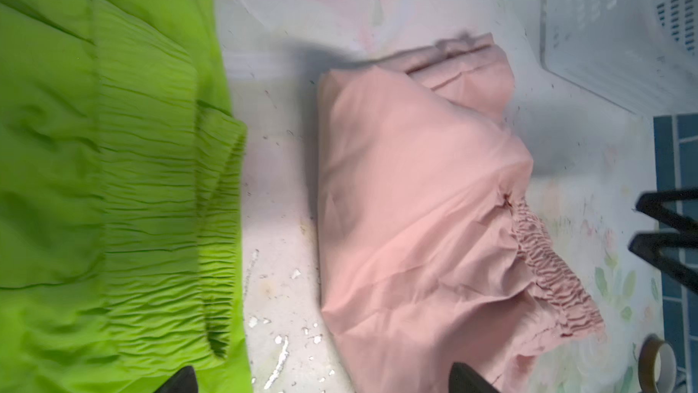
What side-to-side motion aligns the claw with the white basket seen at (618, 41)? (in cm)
Just about 31.1 cm right.
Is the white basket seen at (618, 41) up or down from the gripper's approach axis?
The gripper should go up.
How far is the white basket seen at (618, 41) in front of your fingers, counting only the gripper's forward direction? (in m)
Around 0.255 m to go.
